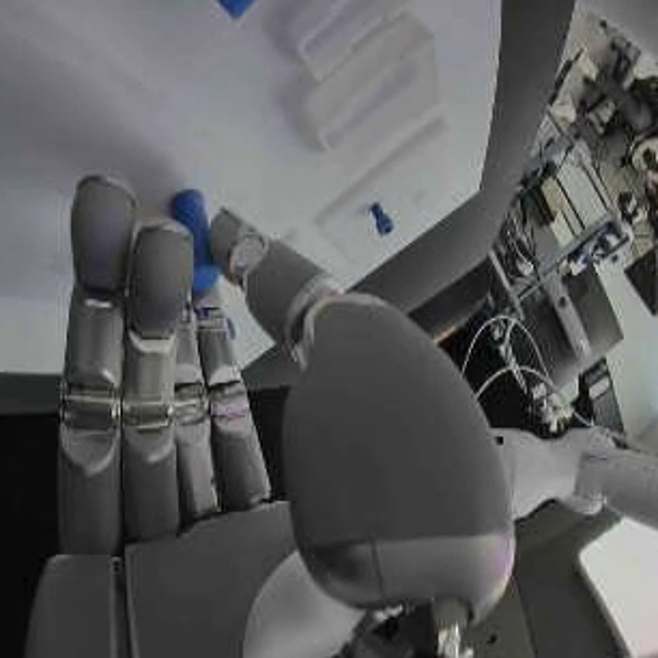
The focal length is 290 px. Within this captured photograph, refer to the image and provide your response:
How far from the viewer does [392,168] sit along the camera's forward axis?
7.84 inches

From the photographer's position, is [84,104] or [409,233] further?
[409,233]

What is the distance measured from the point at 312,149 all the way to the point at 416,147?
84 millimetres

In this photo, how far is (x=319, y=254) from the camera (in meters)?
0.26

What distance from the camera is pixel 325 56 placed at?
0.369 feet

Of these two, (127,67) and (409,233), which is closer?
(127,67)

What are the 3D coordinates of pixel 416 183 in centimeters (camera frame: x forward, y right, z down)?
(23.5, 7.7, -9.8)

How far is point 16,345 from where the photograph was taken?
0.13 metres

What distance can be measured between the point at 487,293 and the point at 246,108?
5.436ft

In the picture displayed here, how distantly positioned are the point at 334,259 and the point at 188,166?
0.17m

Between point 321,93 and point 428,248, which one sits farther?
point 428,248

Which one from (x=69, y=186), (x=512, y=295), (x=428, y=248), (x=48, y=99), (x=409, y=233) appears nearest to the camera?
(x=48, y=99)

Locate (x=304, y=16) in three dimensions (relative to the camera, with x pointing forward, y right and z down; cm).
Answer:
(9.3, -0.5, -10.2)

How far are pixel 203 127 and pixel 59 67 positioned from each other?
6.4 cm

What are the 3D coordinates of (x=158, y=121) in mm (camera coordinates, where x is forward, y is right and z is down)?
(93, -67, -70)

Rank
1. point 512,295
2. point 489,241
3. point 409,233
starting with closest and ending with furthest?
point 409,233 < point 489,241 < point 512,295

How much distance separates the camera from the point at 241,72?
99 mm

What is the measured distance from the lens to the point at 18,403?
17.2cm

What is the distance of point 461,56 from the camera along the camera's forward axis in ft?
0.47

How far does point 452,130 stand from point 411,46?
88 mm

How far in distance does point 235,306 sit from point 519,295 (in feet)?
4.42

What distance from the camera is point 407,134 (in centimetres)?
17.9

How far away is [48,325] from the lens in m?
0.13
